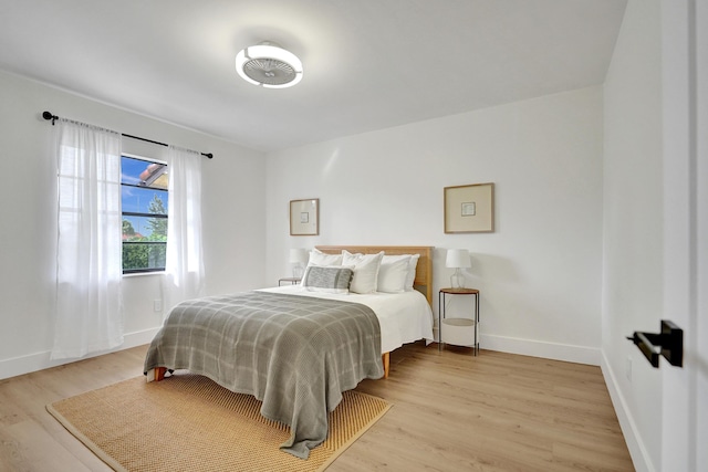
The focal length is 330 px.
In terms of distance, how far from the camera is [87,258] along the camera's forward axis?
132 inches

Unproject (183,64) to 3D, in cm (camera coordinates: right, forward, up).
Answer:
(-143, 280, 143)

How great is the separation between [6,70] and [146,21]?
1.78 meters

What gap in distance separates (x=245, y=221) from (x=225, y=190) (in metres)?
0.57

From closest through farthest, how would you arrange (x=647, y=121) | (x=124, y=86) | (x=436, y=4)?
(x=647, y=121) < (x=436, y=4) < (x=124, y=86)

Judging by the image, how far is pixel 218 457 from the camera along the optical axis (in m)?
1.82

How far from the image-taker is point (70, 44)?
99.3 inches

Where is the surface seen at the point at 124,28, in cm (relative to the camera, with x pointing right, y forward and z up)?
(-160, 233, 145)

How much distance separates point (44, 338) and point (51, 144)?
186cm

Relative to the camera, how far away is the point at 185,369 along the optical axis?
2.78m

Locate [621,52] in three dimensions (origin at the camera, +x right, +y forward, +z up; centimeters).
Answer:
(184, 231, 127)

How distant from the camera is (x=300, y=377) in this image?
200 cm

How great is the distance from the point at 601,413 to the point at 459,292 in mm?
1502

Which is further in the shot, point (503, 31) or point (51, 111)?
point (51, 111)

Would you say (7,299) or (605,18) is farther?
(7,299)

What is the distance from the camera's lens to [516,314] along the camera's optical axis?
3.53 meters

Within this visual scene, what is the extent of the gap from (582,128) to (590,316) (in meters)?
1.80

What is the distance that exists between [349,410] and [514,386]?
4.59 ft

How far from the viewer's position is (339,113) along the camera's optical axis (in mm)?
3873

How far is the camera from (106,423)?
216cm

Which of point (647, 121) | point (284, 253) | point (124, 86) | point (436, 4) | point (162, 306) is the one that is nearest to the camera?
point (647, 121)

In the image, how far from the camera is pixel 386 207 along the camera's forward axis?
4.38 metres

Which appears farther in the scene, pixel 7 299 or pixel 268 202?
pixel 268 202
